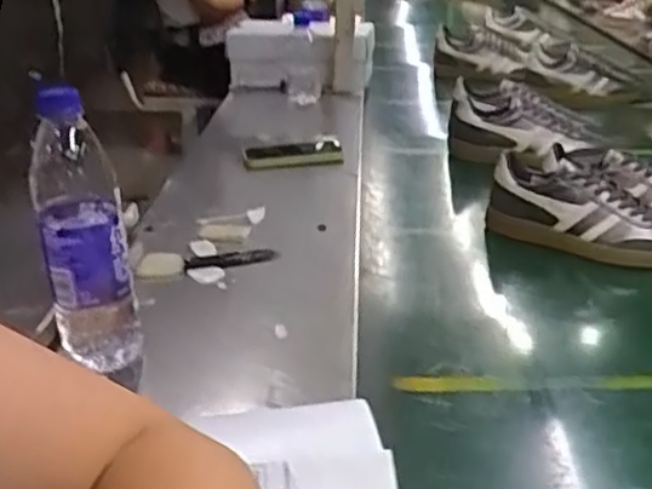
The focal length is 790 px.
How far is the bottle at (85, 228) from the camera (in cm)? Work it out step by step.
Edge pixels: (52, 82), (110, 373)
True size: about 23.2 cm
Apparent size = sqrt((110 - 52)^2 + (373 - 82)^2) = 297 px
Depth = focal length * true size / apparent size = 790 * 23.2 / 297 = 61.7 cm
